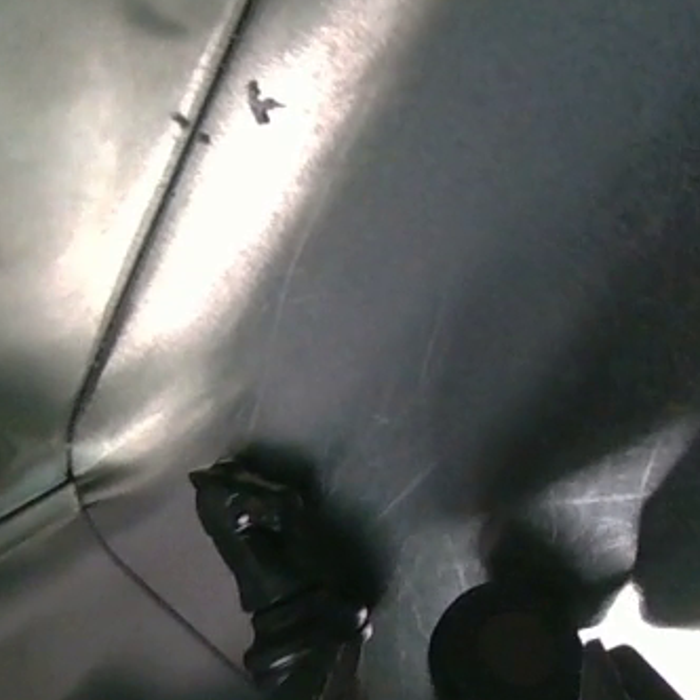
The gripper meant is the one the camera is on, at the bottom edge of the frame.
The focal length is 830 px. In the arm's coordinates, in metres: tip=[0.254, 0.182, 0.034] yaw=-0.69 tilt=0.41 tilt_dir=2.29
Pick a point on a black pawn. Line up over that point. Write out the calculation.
Black pawn: pixel (502, 656)
Where the gripper would land: (474, 693)
Gap right in the picture ≈ 0.002 m
Gap up in the picture ≈ 0.003 m
Picture right, in the arm's axes = (cos(yaw), sin(yaw)) = (cos(-0.69), sin(-0.69)) = (0.771, -0.637)
Picture up, in the arm's axes = (-sin(yaw), cos(yaw)) = (0.637, 0.771)
Move = gap right × picture right + gap up × picture up = 0.002 × (0.771, -0.637) + 0.003 × (0.637, 0.771) = (0.003, 0.001) m
Goal = tip + move = (0.254, 0.182) + (0.003, 0.001) = (0.257, 0.183) m
Distance to move = √(0.003² + 0.001²) = 0.003 m
Lined up to begin with (within 0.02 m)? 0.003 < 0.02, so yes
